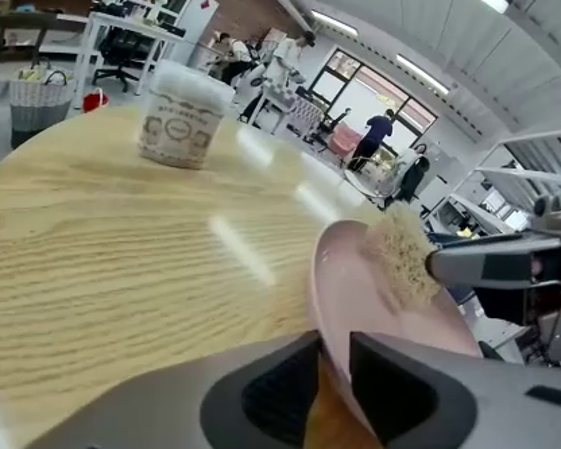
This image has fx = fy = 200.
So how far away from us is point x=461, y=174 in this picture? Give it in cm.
roughly 370.1 centimetres
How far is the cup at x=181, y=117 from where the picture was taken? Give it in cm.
roughly 16.5 centimetres
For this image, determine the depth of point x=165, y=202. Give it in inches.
roughly 6.4 inches
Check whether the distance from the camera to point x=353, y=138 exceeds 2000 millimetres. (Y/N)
Y
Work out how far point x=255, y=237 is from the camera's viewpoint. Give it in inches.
roughly 7.2 inches
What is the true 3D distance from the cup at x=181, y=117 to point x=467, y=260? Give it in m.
roughly 0.255 metres
